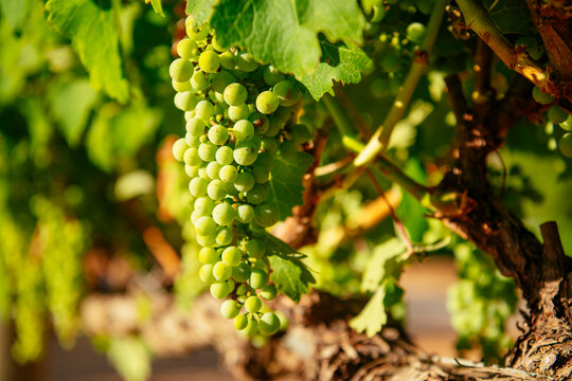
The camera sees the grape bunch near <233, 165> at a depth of 431 millimeters.
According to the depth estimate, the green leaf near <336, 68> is 430 millimeters from the camera.
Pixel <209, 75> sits 430 millimeters from the camera.
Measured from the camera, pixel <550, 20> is 399 millimeters away.
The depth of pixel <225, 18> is 398 millimeters.
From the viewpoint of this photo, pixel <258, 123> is 430 millimeters away.
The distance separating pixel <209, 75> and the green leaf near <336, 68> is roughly 70 millimeters.
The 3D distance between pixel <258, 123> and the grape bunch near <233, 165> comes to 27 millimeters.
